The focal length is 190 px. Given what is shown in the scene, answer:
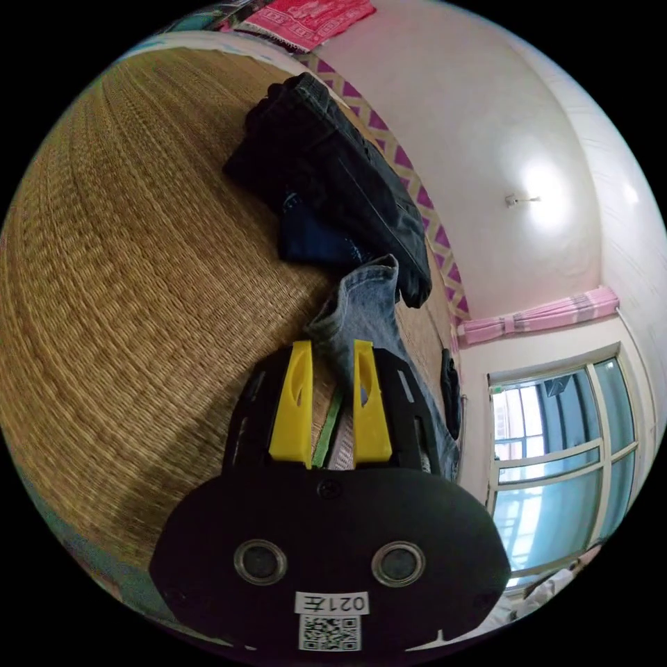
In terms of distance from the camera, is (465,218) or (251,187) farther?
(465,218)

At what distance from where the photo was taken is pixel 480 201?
1.258 m

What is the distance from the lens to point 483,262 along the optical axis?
164.9 cm

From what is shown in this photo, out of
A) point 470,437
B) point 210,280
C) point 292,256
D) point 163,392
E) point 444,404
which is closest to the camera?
point 163,392

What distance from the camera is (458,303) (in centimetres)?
213.5

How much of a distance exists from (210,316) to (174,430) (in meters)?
0.083

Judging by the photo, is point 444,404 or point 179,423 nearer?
point 179,423

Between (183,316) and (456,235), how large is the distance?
226.0cm

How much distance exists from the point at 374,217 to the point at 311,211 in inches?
2.57

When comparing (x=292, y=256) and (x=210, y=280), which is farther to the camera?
(x=292, y=256)

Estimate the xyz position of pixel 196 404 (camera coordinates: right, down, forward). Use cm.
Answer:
(-9.5, 4.4, 10.9)

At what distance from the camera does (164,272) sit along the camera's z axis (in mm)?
102

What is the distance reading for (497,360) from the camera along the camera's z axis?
1702 mm

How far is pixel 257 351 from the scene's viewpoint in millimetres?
149

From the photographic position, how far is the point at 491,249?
1514 mm

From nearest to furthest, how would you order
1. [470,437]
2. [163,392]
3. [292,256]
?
[163,392]
[292,256]
[470,437]

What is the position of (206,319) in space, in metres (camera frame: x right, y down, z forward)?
(-0.093, -0.015, 0.123)

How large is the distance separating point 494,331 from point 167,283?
2598 millimetres

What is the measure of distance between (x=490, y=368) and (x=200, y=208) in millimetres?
2427

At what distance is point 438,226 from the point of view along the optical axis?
161.6cm

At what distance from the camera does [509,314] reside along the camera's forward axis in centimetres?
178.6

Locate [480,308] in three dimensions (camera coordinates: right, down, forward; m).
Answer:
(1.805, -0.382, 2.029)
